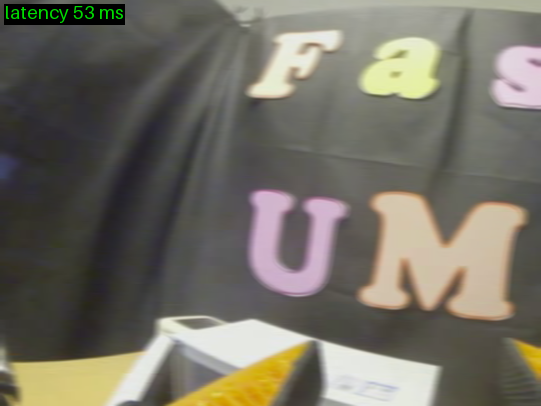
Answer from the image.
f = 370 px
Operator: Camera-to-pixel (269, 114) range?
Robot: 111 centimeters
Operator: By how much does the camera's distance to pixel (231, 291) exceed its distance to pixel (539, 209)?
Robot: 32 centimeters
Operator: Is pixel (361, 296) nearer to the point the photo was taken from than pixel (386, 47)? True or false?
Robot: true
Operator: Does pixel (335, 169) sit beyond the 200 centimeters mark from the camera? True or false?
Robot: false
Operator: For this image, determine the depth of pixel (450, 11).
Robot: 92 centimeters
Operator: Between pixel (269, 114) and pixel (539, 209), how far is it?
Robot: 84 centimeters
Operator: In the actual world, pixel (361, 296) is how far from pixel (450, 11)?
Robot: 104 centimeters
